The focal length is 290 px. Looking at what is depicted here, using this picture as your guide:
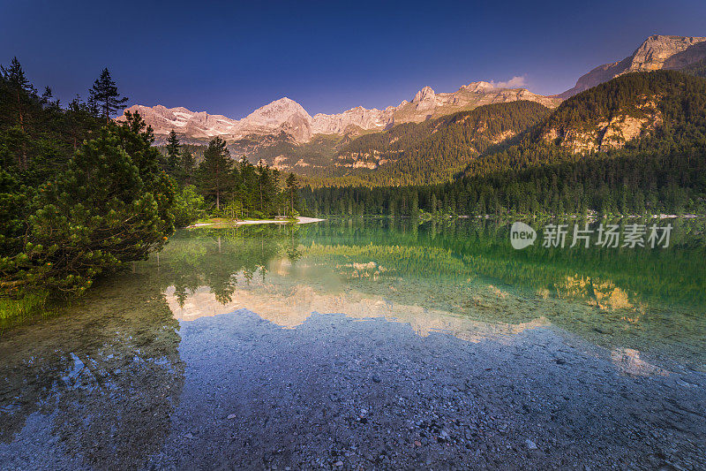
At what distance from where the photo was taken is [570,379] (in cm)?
736

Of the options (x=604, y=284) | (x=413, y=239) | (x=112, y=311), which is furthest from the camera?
(x=413, y=239)

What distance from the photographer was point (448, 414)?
5914mm

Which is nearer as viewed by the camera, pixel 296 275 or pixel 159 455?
pixel 159 455

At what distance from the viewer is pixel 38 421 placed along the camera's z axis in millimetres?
5551

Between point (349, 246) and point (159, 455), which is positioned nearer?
point (159, 455)

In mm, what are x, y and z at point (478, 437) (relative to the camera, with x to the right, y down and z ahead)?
(2293, 3685, 5273)

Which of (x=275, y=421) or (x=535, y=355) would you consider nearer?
(x=275, y=421)

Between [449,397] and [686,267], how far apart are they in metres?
30.1

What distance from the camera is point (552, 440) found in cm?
525

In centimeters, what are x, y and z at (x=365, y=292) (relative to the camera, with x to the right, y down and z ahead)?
(69, 310, 1565)

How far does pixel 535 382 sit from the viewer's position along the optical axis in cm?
721

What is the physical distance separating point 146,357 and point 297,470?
20.6ft

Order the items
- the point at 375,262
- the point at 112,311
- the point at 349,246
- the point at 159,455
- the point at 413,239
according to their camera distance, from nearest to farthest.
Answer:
the point at 159,455 → the point at 112,311 → the point at 375,262 → the point at 349,246 → the point at 413,239

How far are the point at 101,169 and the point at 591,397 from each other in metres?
19.4

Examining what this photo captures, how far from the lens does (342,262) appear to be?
25.4m

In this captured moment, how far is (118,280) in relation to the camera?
17.5 meters

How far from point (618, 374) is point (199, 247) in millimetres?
34304

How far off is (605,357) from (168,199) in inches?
893

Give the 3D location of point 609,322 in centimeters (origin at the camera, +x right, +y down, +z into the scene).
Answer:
(1031, 348, 1162)

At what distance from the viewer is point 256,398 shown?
6.42 m

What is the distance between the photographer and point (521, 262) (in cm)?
2617

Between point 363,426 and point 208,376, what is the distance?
4.26 meters
